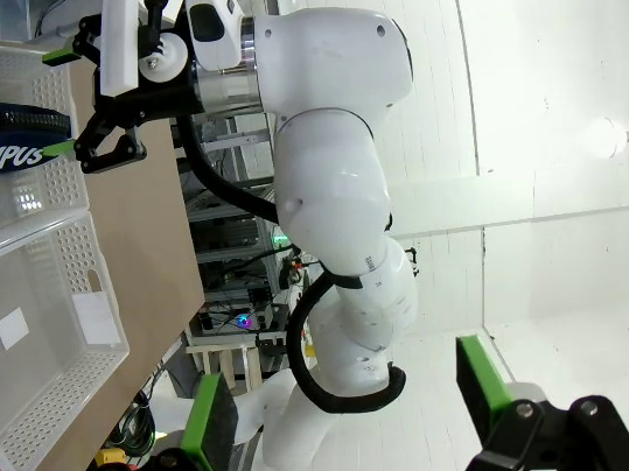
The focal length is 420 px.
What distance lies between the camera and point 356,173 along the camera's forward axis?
329mm

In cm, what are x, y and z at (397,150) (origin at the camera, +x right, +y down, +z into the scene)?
(85.4, -87.9, 427.5)

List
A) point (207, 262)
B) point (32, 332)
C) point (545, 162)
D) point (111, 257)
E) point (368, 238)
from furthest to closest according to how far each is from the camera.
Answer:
point (545, 162)
point (207, 262)
point (111, 257)
point (32, 332)
point (368, 238)

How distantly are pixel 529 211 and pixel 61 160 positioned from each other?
4614mm

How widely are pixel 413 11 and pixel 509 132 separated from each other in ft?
5.213

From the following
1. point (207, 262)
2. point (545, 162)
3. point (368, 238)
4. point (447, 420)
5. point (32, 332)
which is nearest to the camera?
point (368, 238)

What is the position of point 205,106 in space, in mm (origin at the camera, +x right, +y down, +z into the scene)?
(-90, -107, 332)

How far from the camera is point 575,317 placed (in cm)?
431.5

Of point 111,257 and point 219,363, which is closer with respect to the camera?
point 111,257

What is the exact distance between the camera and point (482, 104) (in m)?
3.969

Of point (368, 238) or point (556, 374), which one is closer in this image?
point (368, 238)

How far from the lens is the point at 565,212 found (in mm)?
4147

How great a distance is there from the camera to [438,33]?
3.794 metres

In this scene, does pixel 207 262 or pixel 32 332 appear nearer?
pixel 32 332

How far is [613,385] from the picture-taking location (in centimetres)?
307.8

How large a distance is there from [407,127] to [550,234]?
2015 millimetres

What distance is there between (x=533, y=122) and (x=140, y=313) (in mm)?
4319

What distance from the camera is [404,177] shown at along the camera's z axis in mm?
4354

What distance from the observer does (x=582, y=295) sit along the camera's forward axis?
4.390m

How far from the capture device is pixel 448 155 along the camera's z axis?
421.3cm

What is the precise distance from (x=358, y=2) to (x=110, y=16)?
422.8 centimetres

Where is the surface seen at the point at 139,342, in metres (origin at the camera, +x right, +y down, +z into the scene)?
(-0.324, 0.195, 0.719)

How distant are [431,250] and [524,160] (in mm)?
1427
